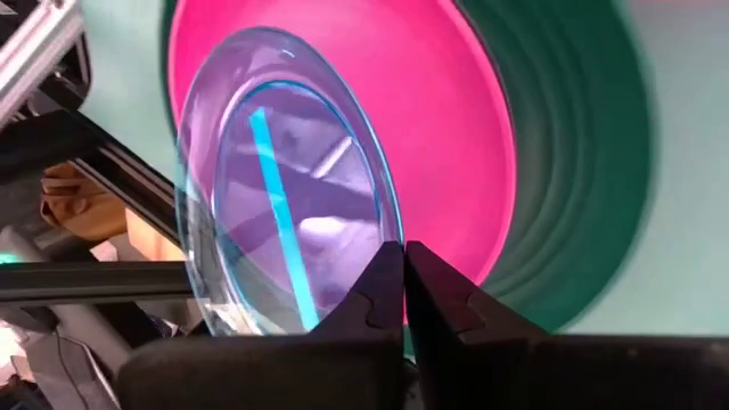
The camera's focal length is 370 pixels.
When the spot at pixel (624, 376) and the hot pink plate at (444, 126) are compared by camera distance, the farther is the hot pink plate at (444, 126).
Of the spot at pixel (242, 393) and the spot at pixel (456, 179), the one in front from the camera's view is the spot at pixel (242, 393).
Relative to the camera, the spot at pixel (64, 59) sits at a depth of 28.5 centimetres.
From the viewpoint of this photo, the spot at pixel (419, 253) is 9.5 centimetres away.
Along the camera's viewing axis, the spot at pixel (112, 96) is 30.3 centimetres out.
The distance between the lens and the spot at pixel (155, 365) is 3.5 centimetres.
